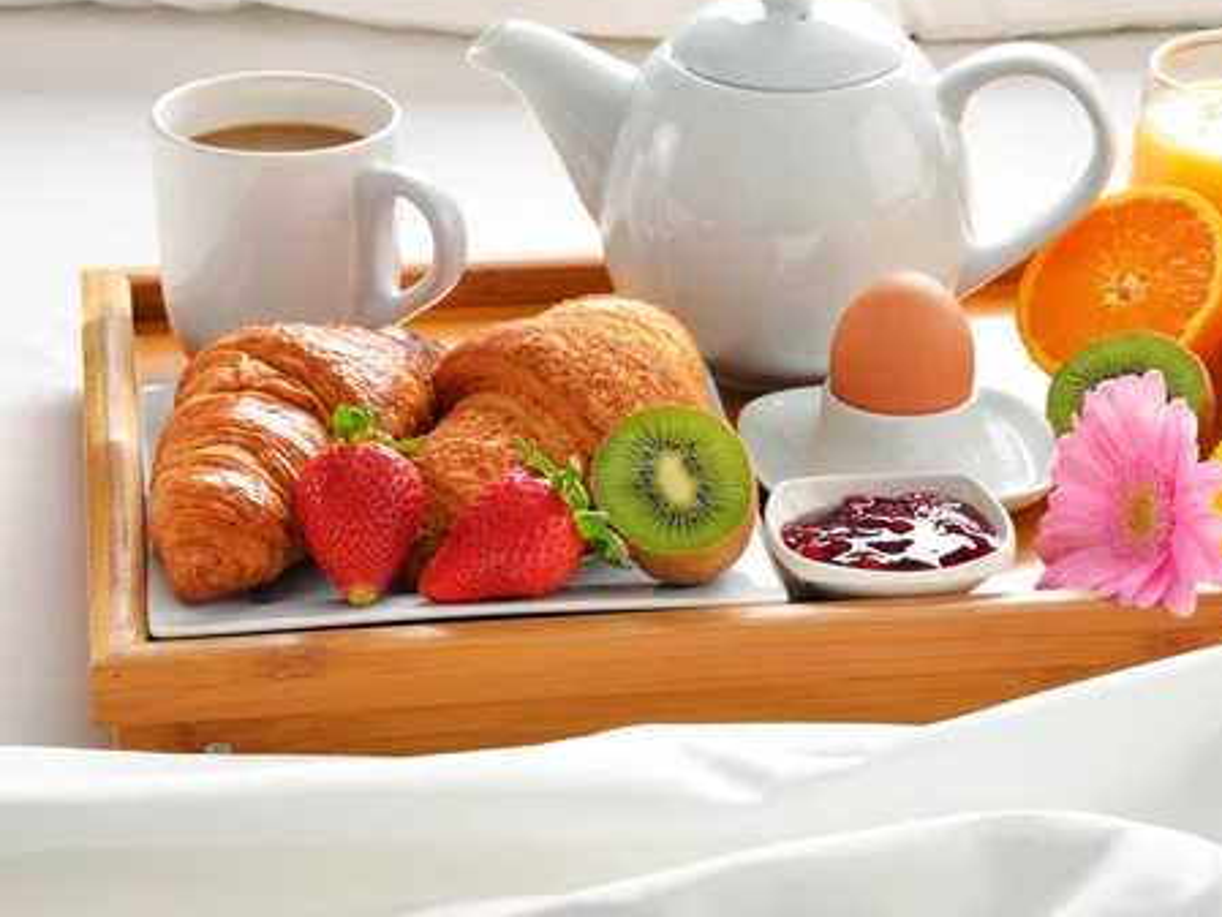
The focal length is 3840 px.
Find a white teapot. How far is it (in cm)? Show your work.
Position in the image: (779, 164)
Edge pixels: (469, 55), (1100, 186)
Size in the image = √((1100 − 469)² + (186 − 55)²) = 644 px
True size ≈ 22.9 cm
Depth = focal length × true size / size in the image = 3840 × 22.9 / 644 = 136.5 cm
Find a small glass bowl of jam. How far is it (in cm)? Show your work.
Position in the image: (888, 534)
Edge pixels: (766, 529), (1013, 537)
Size in the image = √((1013 − 766)² + (537 − 529)²) = 247 px
True size ≈ 7.9 cm
Depth = focal length × true size / size in the image = 3840 × 7.9 / 247 = 122.8 cm
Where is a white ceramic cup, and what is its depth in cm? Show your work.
Position in the image: (289, 210)
Edge pixels: (153, 175), (464, 257)
Size in the image = √((464 − 153)² + (257 − 175)²) = 322 px
True size ≈ 11.3 cm
Depth = focal length × true size / size in the image = 3840 × 11.3 / 322 = 134.8 cm
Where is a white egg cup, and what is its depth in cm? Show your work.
Position in the image: (902, 442)
Edge pixels: (738, 431), (1054, 450)
Size in the image = √((1054 − 738)² + (450 − 431)²) = 317 px
True size ≈ 10.7 cm
Depth = focal length × true size / size in the image = 3840 × 10.7 / 317 = 129.6 cm
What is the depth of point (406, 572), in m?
1.205
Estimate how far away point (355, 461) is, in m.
1.186
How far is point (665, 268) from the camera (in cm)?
137.0
